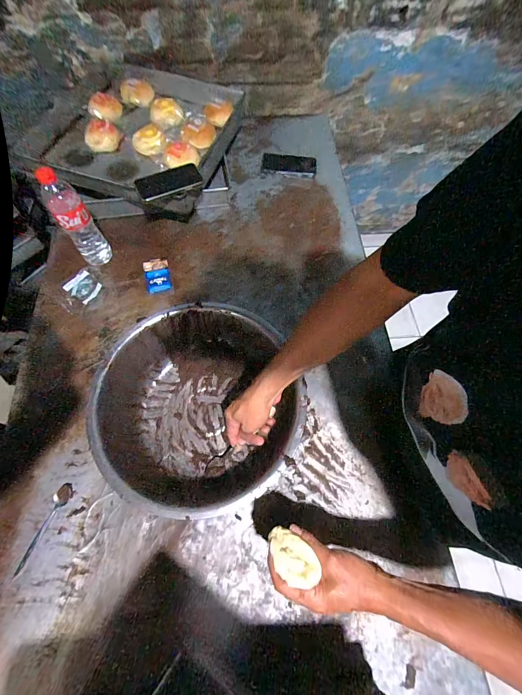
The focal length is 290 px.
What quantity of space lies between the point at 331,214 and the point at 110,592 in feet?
3.080

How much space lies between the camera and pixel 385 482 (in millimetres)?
551

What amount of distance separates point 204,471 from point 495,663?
1.401 ft

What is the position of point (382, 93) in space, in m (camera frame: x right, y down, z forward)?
(0.438, -0.916, 1.049)

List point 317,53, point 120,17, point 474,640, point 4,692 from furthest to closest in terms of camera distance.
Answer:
point 317,53 > point 120,17 > point 4,692 > point 474,640

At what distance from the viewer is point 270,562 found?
0.378 meters

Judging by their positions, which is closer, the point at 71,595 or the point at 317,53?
the point at 71,595

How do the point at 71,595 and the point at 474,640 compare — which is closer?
the point at 474,640

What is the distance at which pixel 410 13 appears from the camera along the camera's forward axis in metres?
0.819

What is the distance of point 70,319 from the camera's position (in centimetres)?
64.5

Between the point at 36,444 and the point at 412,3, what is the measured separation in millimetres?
1421

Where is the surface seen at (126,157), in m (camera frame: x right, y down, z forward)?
(-0.360, -0.510, 0.780)

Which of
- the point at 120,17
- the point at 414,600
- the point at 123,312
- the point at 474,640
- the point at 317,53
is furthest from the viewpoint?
the point at 317,53

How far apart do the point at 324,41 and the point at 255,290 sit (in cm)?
80.3

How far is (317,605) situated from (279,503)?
18.9 centimetres

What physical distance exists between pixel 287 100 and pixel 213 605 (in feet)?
4.667

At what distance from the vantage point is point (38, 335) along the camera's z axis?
0.638 m

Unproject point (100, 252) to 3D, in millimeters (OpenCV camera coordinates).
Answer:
(-396, -235, 717)

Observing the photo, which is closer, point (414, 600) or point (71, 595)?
point (414, 600)

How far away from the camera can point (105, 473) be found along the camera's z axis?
42.8 centimetres

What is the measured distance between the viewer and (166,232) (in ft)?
2.462

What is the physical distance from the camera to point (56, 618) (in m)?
0.445

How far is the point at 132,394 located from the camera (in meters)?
0.580
